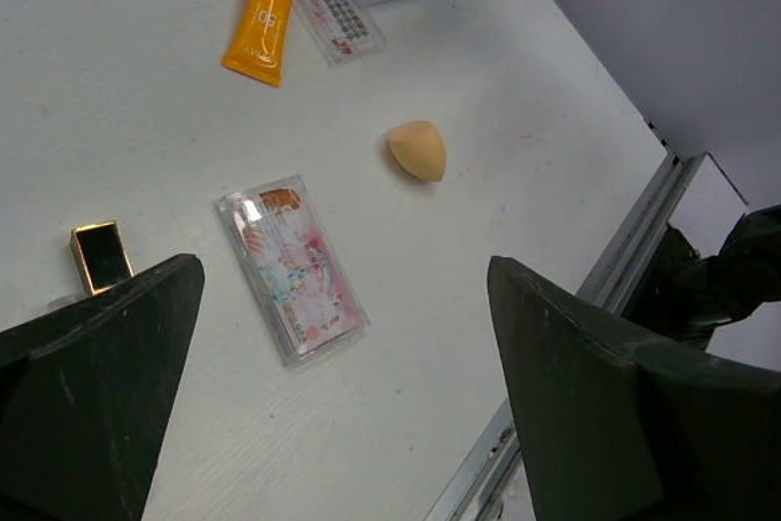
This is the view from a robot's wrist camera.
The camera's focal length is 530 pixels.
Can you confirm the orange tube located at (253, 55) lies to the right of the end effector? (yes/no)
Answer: no
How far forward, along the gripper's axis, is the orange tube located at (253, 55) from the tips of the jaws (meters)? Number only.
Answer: 0.256
